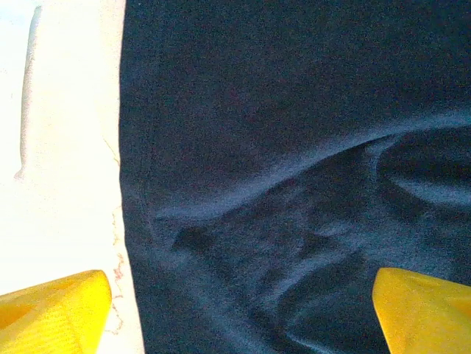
the navy cloth located at (294, 147) up/down offset (gripper frame) - up: 2.2 centimetres
the navy cloth located at (294, 147) distance along gripper axis - 6.8 centimetres
sideways move to the navy cloth located at (294, 147) - right: 2.7 centimetres
